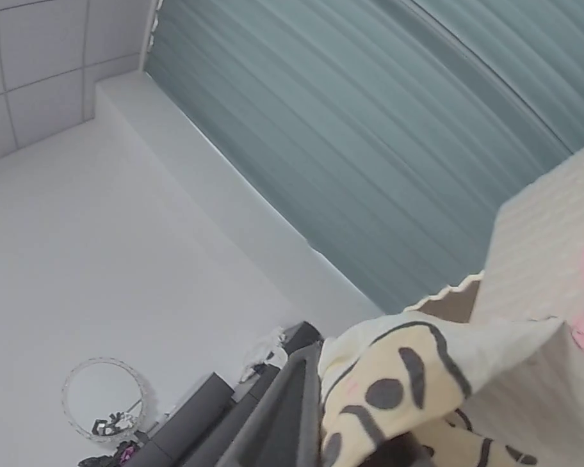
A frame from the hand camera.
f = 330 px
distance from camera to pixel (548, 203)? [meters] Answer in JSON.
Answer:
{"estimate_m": 0.92}
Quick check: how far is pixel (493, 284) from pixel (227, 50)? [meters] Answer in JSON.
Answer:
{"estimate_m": 1.98}
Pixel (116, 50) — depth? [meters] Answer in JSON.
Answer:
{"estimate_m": 2.17}
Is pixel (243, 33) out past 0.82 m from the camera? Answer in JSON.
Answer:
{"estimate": true}
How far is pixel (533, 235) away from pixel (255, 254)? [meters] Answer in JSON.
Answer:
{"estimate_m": 1.69}
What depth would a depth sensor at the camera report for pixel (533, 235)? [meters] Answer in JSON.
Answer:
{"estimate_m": 0.89}
